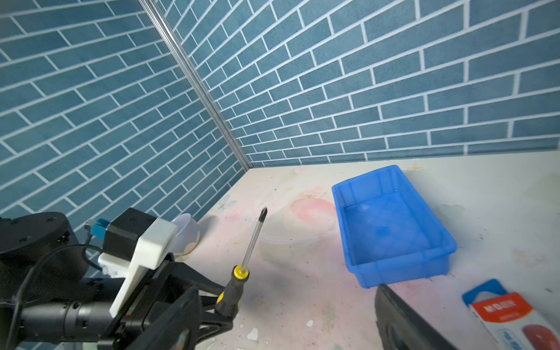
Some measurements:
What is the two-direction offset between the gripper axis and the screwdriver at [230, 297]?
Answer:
It's 56 mm to the left and 110 mm down.
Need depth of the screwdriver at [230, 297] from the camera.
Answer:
Roughly 210 mm from the viewpoint.
